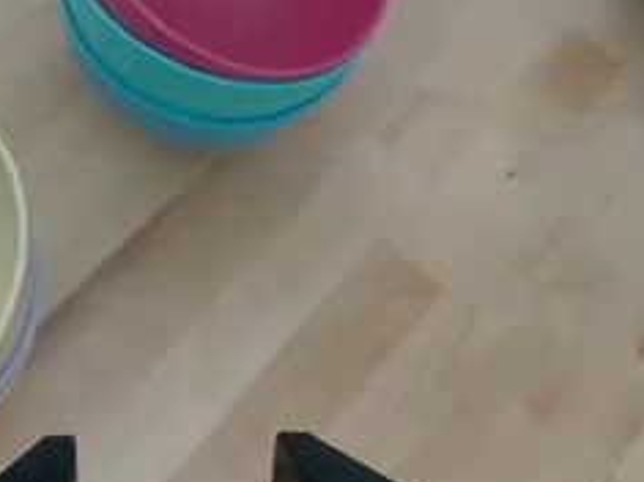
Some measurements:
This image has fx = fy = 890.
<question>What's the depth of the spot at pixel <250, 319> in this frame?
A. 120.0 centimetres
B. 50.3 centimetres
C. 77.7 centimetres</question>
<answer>B.</answer>
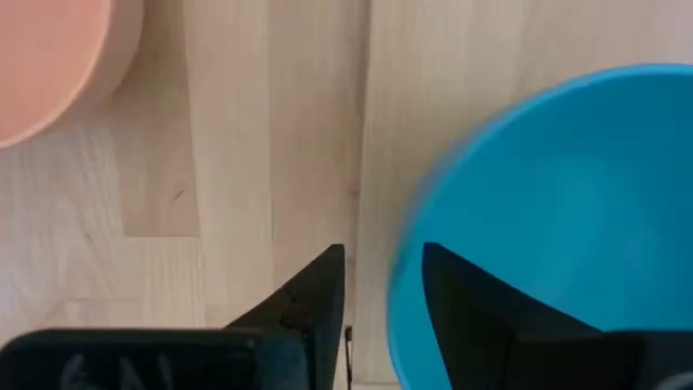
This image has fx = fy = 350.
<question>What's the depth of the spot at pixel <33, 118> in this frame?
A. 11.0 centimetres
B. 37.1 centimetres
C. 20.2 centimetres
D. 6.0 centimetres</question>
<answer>C.</answer>
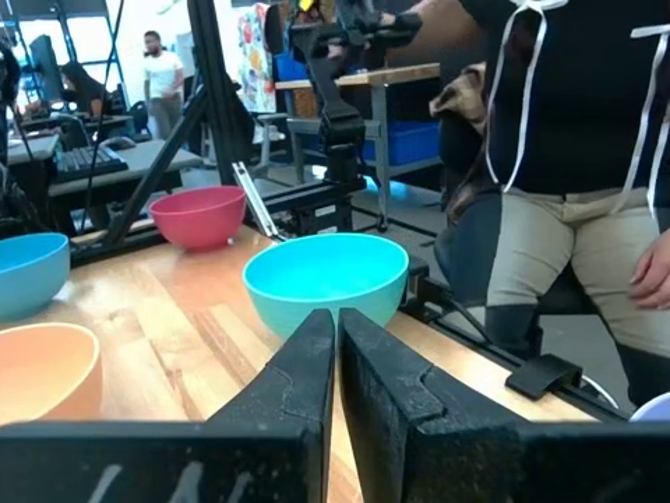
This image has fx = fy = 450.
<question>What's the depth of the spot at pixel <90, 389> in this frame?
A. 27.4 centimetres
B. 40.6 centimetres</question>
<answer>A.</answer>
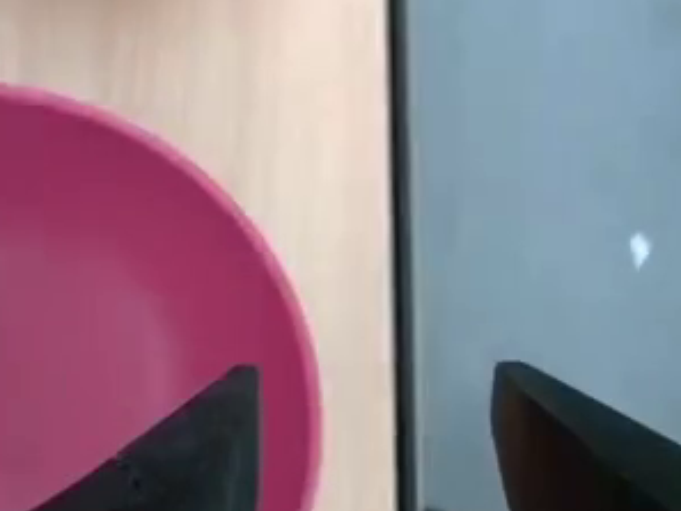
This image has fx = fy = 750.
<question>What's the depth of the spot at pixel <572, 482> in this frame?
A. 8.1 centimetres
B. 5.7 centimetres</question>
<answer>A.</answer>
